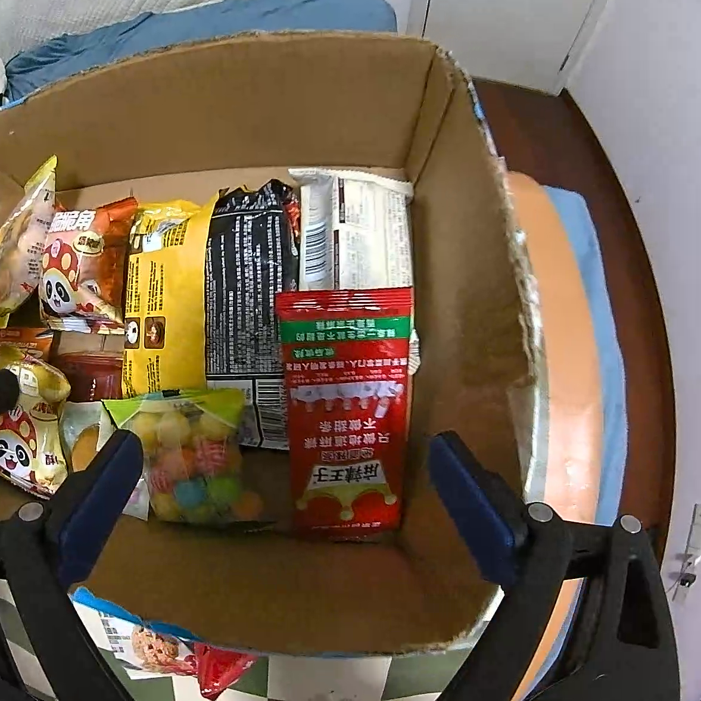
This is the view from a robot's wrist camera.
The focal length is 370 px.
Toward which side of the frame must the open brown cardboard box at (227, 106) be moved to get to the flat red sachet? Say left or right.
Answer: right
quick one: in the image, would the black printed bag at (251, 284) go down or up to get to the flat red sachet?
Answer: down
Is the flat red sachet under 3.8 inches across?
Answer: yes
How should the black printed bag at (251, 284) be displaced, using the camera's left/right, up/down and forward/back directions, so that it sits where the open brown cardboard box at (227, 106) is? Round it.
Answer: left by 1 inch / up by 4 inches / back by 0 inches
